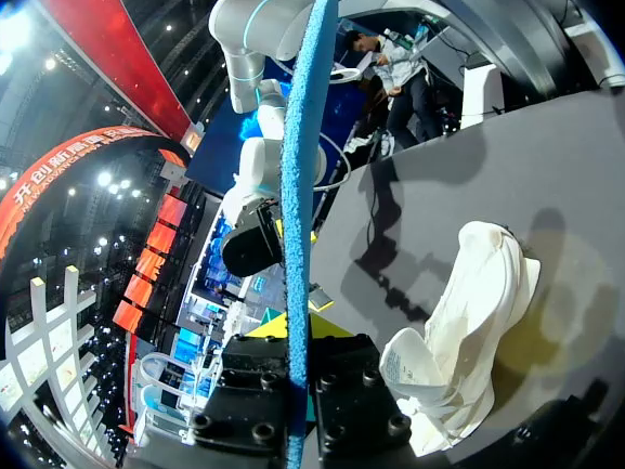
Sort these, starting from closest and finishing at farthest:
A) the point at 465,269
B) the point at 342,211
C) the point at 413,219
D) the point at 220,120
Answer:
the point at 465,269
the point at 413,219
the point at 342,211
the point at 220,120

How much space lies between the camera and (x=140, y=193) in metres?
5.12

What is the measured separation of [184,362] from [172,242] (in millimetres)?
3476

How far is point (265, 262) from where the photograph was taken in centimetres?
32.4

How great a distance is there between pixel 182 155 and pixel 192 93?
2015mm

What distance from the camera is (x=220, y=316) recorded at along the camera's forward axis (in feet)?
18.44

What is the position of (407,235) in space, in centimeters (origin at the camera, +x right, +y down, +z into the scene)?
(20.0, 0.3, 45.2)

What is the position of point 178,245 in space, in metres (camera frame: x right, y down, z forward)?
(-3.954, 0.332, 5.940)

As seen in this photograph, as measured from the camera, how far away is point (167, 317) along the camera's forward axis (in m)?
5.40

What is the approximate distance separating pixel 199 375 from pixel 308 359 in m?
5.66

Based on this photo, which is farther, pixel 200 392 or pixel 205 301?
pixel 205 301

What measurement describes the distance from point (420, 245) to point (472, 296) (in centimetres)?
21.4

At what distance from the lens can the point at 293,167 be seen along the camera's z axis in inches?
2.46

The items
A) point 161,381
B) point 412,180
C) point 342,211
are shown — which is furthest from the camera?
point 161,381

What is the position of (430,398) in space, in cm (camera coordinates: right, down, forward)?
(10.2, 14.2, 14.1)

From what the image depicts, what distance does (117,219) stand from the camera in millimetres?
4510

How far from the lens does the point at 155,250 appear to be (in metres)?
5.67

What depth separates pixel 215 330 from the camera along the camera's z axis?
17.425 feet

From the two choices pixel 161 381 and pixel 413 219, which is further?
pixel 161 381

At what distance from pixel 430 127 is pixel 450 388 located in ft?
5.19

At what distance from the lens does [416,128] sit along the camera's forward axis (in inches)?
76.00

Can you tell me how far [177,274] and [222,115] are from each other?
5.42 meters

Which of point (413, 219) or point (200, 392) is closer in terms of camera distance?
point (413, 219)
